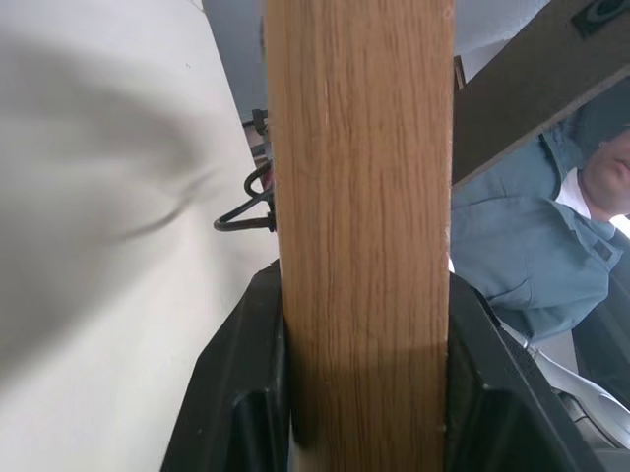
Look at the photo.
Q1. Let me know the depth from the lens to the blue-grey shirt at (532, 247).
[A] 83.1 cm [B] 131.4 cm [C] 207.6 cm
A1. A

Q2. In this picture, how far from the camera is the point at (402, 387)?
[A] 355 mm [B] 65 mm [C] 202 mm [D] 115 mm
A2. B

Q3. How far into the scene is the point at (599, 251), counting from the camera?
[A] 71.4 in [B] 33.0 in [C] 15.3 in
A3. B

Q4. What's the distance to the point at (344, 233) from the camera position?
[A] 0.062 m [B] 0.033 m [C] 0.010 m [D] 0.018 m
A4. A

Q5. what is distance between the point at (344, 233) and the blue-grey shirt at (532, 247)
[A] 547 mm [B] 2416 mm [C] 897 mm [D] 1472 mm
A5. C

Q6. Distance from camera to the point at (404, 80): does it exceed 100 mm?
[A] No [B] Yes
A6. A

